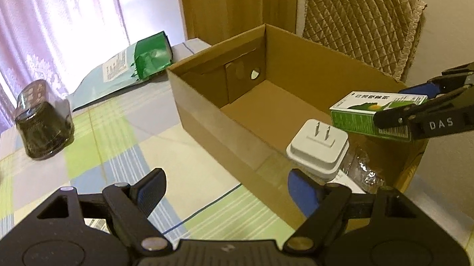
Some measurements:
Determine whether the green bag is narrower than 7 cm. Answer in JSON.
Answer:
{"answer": false}
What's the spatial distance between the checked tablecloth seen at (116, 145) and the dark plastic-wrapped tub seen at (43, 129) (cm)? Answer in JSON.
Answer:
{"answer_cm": 16.0}
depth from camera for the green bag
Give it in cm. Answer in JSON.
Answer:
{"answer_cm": 52.3}
